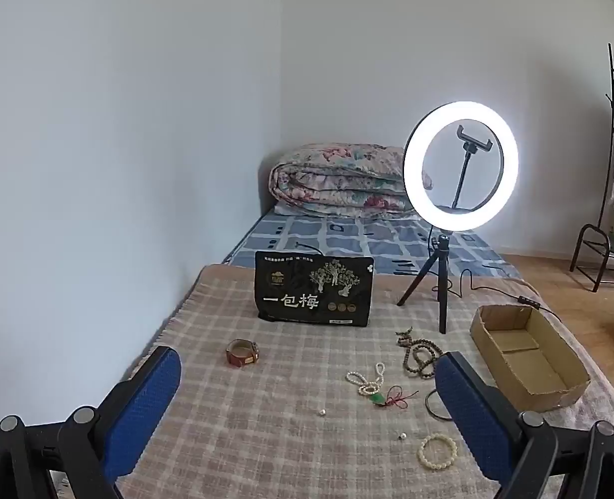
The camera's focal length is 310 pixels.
the surface at 169,452 distance from lens	0.32 m
closer: the surface at 304,97 or the surface at 298,231	The surface at 298,231
the surface at 421,361 camera range	0.50 m
measured depth of the surface at 451,171	1.75 m
3D distance between the surface at 60,284 and the surface at 421,361	0.59 m
d(the surface at 314,79, the surface at 304,97)	0.12 m
the surface at 169,452 → the surface at 298,231 length	0.98 m
depth to the surface at 60,284	0.32 m
